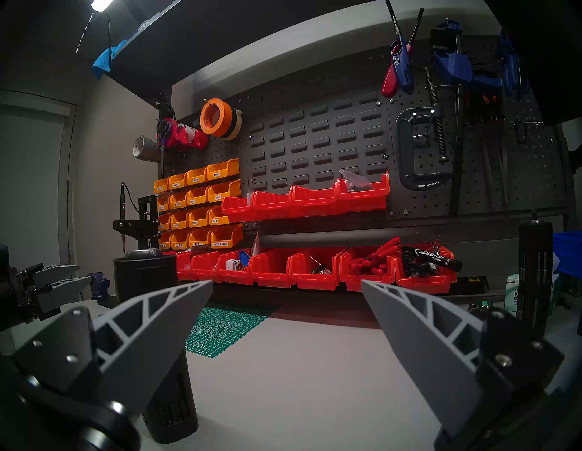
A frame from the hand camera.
hey which is further back, the surface at (396, 413) or the surface at (93, 81)
Answer in a sentence.

In this photo, of the surface at (396, 413) and the surface at (93, 81), the more distant one is the surface at (93, 81).

66cm: is the surface at (97, 217) farther than that from the camera?

yes

Report the depth value at the surface at (109, 351). Measure in cm. Answer in a sentence.

The camera is separated from the surface at (109, 351) by 5.6cm.

